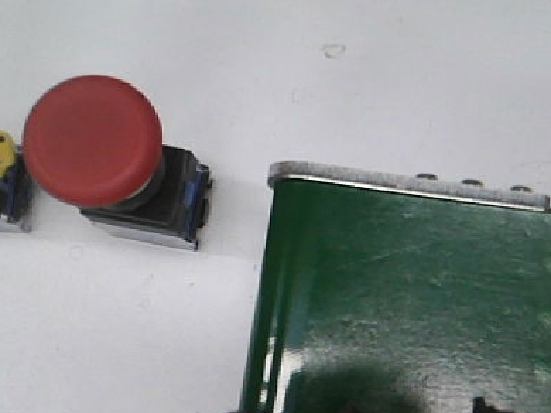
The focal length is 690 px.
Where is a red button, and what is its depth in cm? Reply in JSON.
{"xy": [93, 129], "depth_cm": 19.3}
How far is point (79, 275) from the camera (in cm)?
26.3
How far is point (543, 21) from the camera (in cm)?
28.3
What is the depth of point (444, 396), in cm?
19.2
